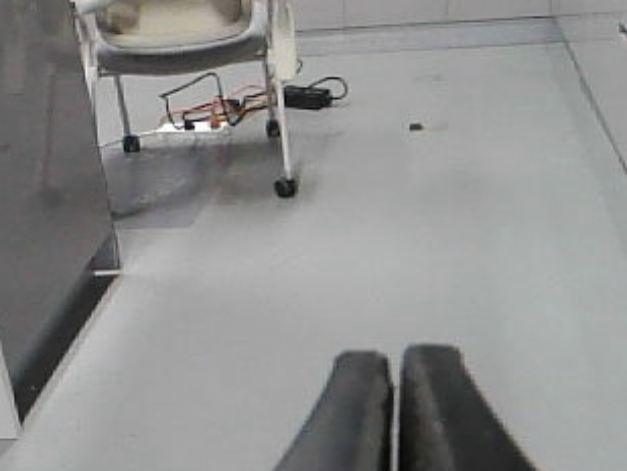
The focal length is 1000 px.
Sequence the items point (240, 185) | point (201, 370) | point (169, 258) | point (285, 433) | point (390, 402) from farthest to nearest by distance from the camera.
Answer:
point (240, 185), point (169, 258), point (201, 370), point (285, 433), point (390, 402)

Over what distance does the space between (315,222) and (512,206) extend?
0.492 metres

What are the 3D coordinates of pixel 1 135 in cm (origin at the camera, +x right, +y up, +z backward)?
(-54.0, 17.6, -179.1)

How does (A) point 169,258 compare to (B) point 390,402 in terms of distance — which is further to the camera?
(A) point 169,258

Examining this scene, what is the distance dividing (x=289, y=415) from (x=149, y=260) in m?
0.762

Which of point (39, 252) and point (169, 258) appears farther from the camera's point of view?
point (169, 258)

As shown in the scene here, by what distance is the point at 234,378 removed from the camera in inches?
74.48

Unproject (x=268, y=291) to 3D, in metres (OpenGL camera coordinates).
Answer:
(-0.096, -0.121, -2.200)

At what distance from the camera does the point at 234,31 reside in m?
2.545

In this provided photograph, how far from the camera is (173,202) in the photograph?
2725 millimetres

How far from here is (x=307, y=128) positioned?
3183 mm

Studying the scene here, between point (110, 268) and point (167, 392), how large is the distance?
54.1 centimetres

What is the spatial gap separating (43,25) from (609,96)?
58.19 inches

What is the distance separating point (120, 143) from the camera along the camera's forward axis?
10.543 ft

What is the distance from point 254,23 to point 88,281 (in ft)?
2.652

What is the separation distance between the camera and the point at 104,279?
7.587 feet

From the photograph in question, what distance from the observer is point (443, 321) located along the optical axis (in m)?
1.996

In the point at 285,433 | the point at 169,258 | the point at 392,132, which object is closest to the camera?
the point at 285,433

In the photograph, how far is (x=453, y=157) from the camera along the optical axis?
9.255ft

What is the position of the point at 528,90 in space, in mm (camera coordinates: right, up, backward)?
(722, 487, -3317)

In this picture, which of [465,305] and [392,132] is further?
[392,132]

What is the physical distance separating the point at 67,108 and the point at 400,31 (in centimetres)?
205.2

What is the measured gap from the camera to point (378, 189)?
2.654 metres
